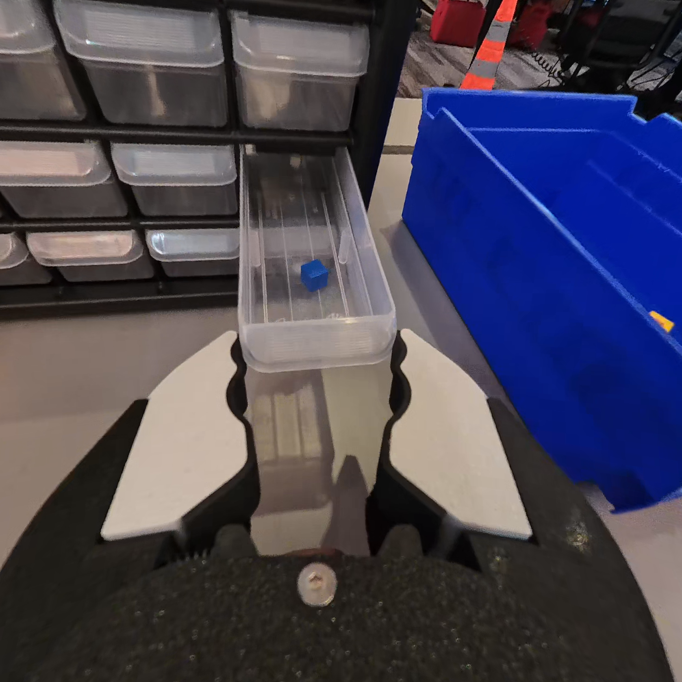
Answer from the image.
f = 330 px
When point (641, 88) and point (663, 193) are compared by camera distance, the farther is point (641, 88).
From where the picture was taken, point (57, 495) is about 6.1 cm away.
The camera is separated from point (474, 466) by 7.2 cm.
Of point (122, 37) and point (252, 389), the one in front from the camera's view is point (122, 37).
